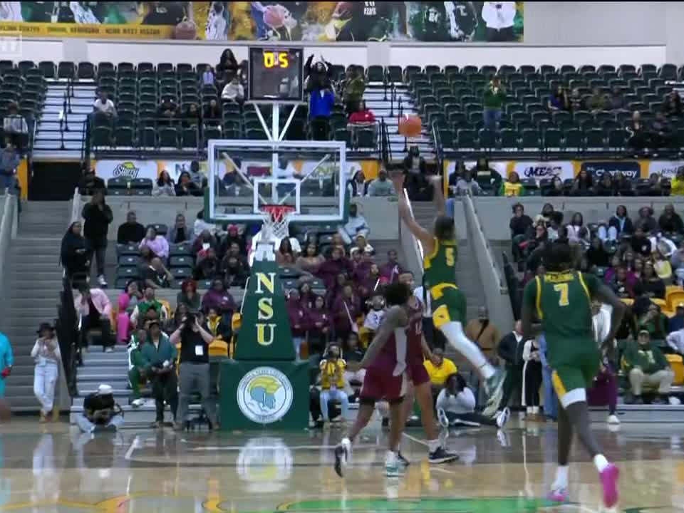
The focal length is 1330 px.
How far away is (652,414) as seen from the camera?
2196cm

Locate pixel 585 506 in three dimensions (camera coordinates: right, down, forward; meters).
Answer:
(1.98, 2.03, 10.83)

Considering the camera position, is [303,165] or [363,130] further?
[363,130]

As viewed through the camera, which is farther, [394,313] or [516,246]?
[516,246]

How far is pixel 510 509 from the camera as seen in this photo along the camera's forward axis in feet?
35.2

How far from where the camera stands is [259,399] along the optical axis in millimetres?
20198

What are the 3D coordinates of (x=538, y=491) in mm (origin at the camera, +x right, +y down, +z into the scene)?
(1749, 2098, 11869)

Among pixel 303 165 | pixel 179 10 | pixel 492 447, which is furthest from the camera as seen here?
pixel 179 10

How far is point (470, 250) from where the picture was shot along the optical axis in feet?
90.9

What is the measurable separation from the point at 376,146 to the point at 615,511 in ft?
72.3

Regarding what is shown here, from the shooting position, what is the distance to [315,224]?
21.4 m

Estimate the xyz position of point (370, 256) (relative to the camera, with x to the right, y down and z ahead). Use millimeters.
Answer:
(538, 7, 25481)

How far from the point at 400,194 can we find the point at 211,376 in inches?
349

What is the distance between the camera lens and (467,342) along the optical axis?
12.9 metres

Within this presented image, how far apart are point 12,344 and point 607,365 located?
1101cm

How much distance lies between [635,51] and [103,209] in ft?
69.6

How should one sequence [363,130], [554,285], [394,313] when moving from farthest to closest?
[363,130], [394,313], [554,285]

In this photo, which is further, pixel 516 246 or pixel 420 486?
pixel 516 246

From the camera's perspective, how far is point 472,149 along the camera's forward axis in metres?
32.1

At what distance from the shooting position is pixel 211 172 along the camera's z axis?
20.0 metres

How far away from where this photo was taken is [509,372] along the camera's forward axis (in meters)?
22.2

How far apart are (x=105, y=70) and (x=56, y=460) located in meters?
22.2

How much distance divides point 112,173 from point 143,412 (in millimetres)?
10588
